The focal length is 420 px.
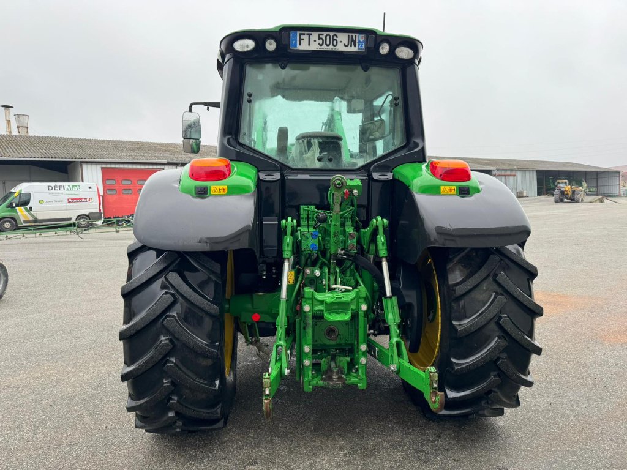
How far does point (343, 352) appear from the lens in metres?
2.32

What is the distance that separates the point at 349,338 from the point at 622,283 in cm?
628

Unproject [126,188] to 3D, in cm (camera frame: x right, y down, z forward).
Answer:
(-1060, -262, 2381)

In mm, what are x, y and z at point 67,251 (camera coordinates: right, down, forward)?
(-6644, 437, 11328)

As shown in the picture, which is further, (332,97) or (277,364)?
(332,97)

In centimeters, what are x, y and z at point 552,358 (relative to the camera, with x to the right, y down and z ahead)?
(209, 108, 367)

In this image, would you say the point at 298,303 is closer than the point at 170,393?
No

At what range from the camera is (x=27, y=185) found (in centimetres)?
1880

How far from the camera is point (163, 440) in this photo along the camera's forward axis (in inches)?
94.6

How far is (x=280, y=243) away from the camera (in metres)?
2.60

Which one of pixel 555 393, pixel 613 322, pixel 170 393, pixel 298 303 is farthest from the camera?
pixel 613 322

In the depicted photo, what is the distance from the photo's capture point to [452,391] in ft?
7.26

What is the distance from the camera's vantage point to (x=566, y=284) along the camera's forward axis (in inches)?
256

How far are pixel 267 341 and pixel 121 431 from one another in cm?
161

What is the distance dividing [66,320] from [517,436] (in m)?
4.89

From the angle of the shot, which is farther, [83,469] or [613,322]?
[613,322]

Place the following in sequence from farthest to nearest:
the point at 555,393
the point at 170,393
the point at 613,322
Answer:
the point at 613,322, the point at 555,393, the point at 170,393

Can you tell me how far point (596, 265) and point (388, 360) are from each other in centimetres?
761

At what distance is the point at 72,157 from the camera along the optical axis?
74.4 feet

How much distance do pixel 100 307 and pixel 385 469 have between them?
475cm

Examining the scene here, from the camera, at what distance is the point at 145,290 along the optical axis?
6.86 feet

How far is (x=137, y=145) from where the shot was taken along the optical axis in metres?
29.5

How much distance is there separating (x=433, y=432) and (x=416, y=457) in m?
0.28
